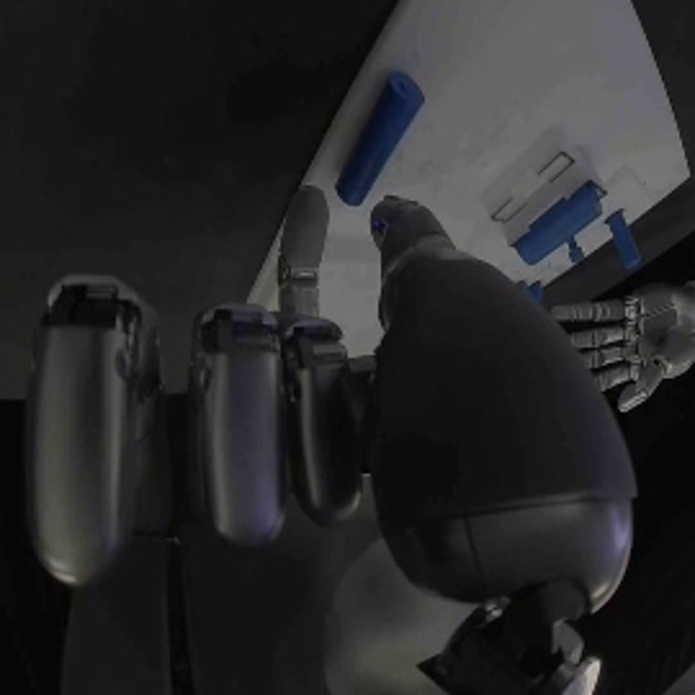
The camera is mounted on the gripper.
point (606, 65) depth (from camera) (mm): 117
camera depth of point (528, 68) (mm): 115
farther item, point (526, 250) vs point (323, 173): point (526, 250)
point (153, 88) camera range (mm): 91
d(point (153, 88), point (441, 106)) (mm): 111
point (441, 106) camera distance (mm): 125
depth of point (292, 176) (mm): 148
